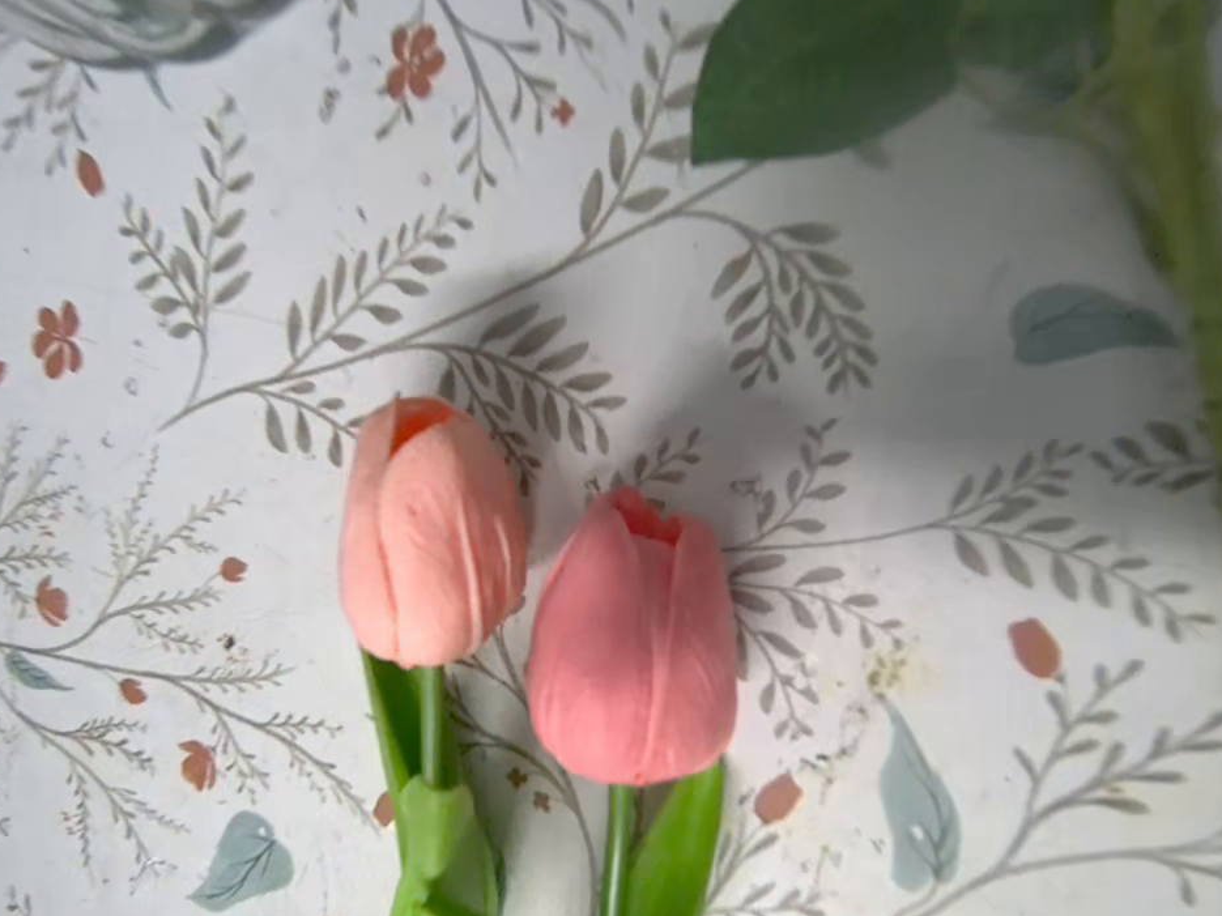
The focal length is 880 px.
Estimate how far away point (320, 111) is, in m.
0.18
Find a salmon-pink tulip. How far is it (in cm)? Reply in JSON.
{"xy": [630, 637], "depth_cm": 12.8}
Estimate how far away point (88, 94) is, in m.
0.20
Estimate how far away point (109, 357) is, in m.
0.20
